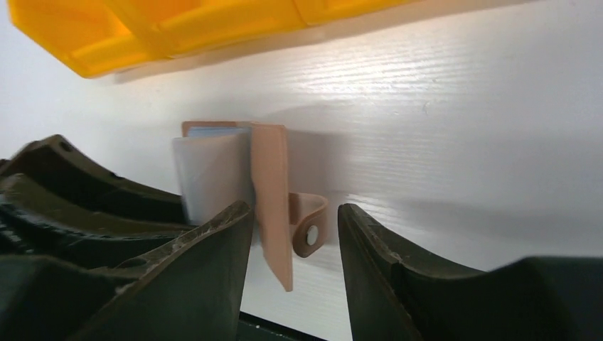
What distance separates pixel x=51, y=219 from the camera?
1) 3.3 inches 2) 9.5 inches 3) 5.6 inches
3)
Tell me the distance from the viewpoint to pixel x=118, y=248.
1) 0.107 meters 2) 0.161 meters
2)
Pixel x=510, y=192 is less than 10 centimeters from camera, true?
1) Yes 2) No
2)
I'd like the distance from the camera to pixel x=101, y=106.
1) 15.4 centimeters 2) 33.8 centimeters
2)
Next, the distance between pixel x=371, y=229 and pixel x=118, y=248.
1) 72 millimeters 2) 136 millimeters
2)
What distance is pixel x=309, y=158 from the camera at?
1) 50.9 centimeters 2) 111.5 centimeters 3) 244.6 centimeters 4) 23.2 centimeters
4)
